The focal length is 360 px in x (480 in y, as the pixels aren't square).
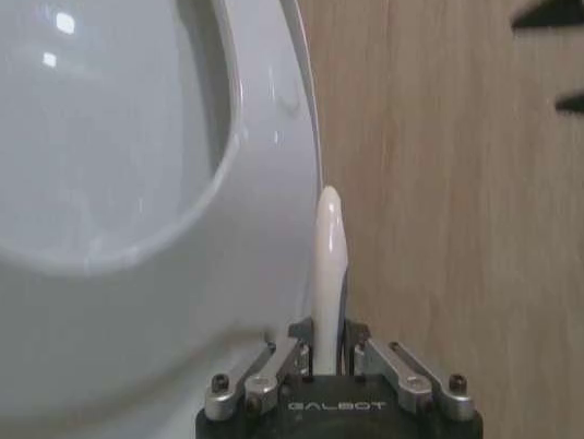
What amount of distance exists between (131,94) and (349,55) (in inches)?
20.68

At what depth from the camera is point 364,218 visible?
0.655 meters

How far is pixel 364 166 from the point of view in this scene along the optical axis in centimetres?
66.6

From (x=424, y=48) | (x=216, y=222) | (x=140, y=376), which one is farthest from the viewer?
(x=424, y=48)

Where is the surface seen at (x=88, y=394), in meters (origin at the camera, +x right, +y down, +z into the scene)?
(-0.112, 0.073, 0.203)

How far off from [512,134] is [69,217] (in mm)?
530

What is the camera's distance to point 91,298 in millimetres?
196

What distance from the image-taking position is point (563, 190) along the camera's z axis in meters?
0.435

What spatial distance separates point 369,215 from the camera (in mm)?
647

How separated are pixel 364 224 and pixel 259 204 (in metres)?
0.417

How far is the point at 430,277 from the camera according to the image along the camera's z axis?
550 millimetres

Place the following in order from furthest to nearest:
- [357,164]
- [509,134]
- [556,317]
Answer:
[357,164], [509,134], [556,317]

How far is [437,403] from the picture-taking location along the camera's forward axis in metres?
0.119

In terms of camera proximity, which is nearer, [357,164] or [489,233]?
[489,233]

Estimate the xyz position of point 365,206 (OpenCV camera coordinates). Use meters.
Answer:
(0.138, -0.018, 0.655)

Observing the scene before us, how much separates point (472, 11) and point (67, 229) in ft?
1.935

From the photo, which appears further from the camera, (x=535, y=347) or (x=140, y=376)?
(x=535, y=347)

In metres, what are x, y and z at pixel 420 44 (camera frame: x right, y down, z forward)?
(0.226, -0.230, 0.605)

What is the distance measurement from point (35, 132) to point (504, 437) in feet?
1.883

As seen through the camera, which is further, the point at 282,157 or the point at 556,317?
the point at 556,317

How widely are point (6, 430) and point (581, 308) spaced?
1.810 ft

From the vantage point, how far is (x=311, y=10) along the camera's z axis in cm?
82.5

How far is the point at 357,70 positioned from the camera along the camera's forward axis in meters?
0.702
